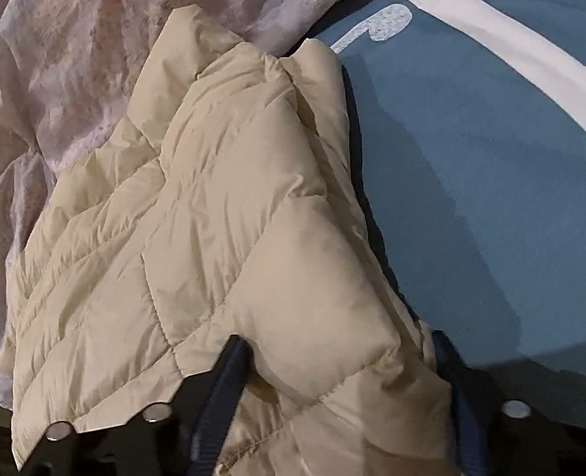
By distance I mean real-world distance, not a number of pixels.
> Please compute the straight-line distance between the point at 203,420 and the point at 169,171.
14.9 centimetres
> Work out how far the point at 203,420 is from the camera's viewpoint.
7.5 centimetres
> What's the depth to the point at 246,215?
13.1 centimetres
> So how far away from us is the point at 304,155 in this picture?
12.9 centimetres
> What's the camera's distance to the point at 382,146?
16.3 centimetres
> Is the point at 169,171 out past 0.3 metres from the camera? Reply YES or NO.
NO
